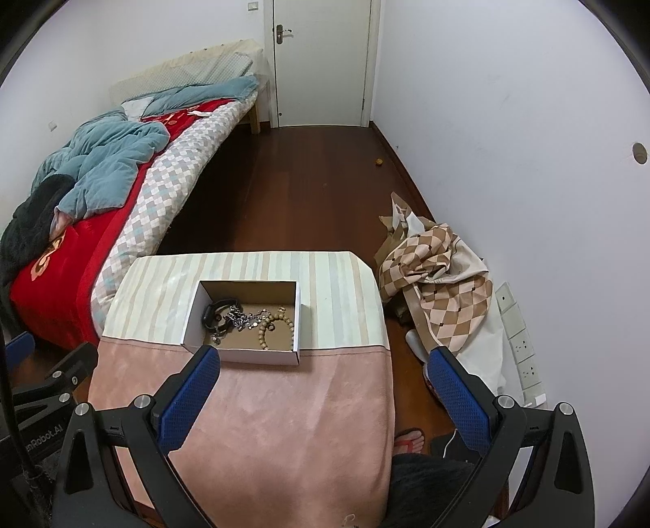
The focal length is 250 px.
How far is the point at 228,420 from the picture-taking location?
32.8 centimetres

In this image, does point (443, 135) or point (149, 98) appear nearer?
point (443, 135)

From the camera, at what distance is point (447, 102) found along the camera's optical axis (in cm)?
83.6

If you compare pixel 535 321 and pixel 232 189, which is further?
pixel 232 189

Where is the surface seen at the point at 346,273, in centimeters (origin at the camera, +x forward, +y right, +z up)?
(49.3, 4.6, 0.5)

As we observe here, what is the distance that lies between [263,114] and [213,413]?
2403 millimetres

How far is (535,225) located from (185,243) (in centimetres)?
146.0

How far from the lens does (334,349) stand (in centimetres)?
40.8

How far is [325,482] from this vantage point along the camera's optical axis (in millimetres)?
276

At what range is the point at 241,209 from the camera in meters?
1.30

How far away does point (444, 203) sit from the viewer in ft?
3.49

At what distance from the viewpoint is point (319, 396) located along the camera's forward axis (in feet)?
1.18

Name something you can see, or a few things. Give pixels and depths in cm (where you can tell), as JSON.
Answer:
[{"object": "wooden bead bracelet", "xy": [276, 329]}, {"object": "shallow white cardboard box", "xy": [244, 354], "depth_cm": 34.8}, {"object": "tangled silver chain", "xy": [240, 317]}, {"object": "cloth-covered table", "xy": [260, 427], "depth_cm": 32.6}, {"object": "closed white door", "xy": [321, 61], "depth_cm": 155.9}, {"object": "bed", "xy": [102, 195]}]

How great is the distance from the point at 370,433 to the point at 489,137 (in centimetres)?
94.7

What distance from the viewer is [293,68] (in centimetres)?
159.8

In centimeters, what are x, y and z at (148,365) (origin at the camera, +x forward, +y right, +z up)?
(36.4, -32.7, -16.8)

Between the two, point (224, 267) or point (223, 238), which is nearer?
point (224, 267)

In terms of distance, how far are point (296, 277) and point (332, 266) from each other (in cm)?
7.6
